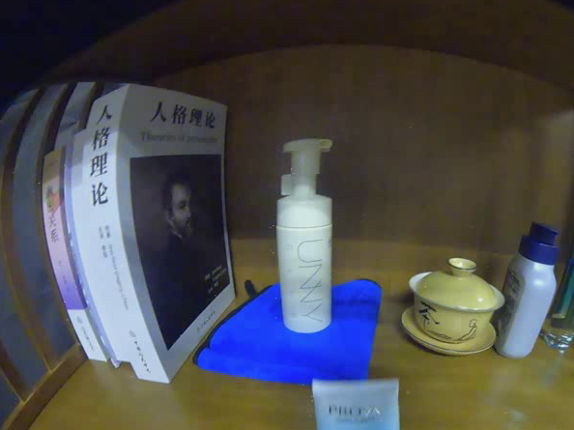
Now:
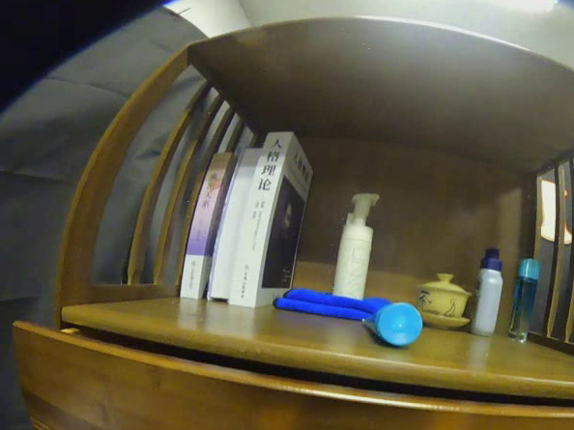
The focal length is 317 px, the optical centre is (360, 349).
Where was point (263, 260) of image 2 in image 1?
[149, 313]
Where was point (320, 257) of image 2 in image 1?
[263, 232]
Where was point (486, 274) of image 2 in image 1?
[530, 271]
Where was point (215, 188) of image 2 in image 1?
[56, 210]
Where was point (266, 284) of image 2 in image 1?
[176, 330]
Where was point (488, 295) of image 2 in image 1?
[530, 305]
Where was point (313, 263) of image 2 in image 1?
[259, 241]
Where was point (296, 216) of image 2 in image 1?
[205, 192]
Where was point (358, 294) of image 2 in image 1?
[320, 315]
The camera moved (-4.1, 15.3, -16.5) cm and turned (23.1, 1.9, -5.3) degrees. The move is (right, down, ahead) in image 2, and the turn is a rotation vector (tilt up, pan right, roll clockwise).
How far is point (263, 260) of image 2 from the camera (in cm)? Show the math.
Same point in image 1: (149, 313)
Lens distortion: too large to triangulate
Estimated depth ≈ 34.5 cm
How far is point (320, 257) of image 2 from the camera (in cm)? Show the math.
Same point in image 1: (263, 232)
Lens distortion: too large to triangulate
Estimated depth ≈ 50.2 cm
